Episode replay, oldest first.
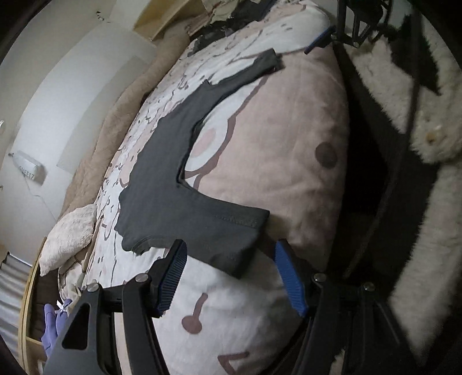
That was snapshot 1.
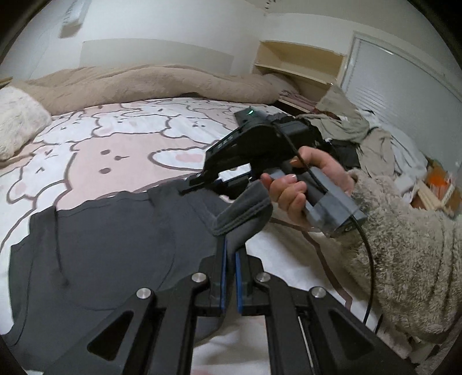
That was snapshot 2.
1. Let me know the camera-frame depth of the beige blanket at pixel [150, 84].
71.0 cm.
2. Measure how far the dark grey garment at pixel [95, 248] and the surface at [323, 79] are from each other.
171.4 cm.
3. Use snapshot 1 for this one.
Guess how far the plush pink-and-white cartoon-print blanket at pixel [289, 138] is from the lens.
13.9 cm.
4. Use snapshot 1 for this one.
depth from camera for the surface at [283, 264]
9.3 cm.
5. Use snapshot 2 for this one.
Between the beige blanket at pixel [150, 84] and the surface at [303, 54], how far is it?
131.4 cm.
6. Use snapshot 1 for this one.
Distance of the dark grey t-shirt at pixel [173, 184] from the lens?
22.0 cm.
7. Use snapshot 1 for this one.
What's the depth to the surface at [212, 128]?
21.7 cm.
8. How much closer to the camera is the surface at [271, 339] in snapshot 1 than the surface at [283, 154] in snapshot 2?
10.0 cm.
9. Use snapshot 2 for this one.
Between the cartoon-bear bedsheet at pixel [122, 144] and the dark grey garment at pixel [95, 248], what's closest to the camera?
The dark grey garment.
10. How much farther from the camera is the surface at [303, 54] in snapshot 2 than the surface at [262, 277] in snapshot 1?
97.3 cm.
